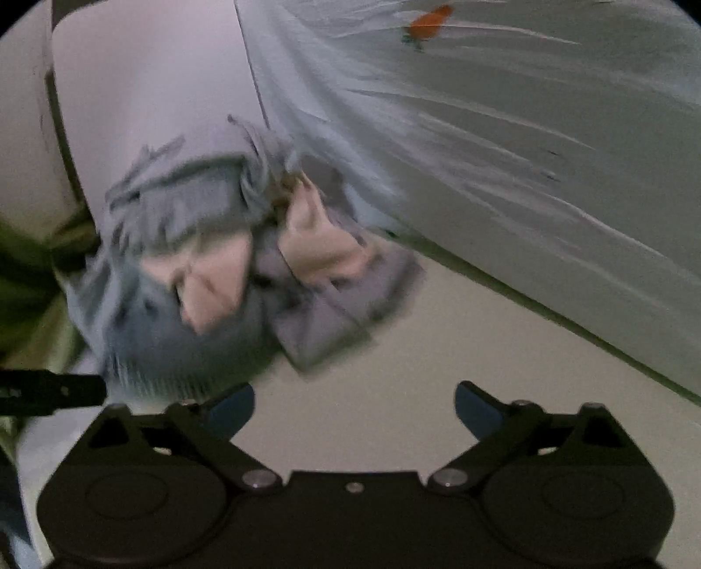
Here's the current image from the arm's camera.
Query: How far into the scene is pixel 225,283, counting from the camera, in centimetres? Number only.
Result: 32.5
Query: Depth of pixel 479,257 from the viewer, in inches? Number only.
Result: 15.9
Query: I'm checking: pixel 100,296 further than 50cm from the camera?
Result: No.
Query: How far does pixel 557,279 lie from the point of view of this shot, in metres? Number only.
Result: 0.322
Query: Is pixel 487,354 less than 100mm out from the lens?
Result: No.
